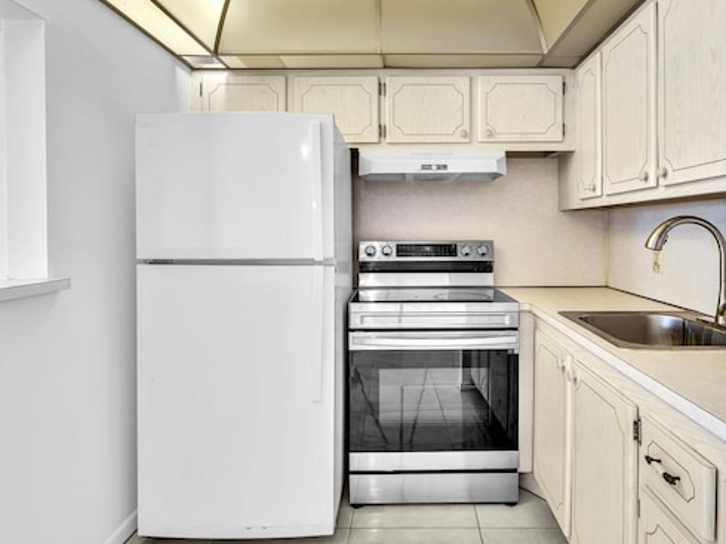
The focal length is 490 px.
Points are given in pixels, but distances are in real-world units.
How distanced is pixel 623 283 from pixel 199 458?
225 centimetres

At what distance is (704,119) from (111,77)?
6.97 ft

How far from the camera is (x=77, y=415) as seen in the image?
188 cm

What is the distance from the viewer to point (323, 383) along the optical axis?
1.98 meters

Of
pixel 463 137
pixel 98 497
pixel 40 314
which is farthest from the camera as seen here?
pixel 463 137

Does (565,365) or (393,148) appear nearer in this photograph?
(565,365)

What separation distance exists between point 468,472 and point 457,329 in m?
0.66

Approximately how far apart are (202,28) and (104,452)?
186 cm

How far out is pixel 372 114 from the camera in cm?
253

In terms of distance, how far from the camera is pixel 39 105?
64.8 inches

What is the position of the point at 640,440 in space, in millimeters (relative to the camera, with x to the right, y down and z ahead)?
(687, 415, 1177)

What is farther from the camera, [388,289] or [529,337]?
[388,289]

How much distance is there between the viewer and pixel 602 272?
2836mm

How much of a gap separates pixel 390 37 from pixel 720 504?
2.19 metres

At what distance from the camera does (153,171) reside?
196 cm

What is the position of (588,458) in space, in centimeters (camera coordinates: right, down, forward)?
(72, 59, 154)

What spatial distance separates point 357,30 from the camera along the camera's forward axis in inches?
91.2

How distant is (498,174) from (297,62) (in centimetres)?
119

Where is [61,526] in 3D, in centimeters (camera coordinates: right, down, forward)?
(-101, 85, 181)

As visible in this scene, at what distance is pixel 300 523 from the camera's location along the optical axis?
2035 mm

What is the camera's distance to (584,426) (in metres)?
1.58

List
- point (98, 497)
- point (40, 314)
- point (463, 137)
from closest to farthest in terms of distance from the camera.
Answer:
point (40, 314) < point (98, 497) < point (463, 137)

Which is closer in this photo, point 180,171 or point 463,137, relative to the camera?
point 180,171
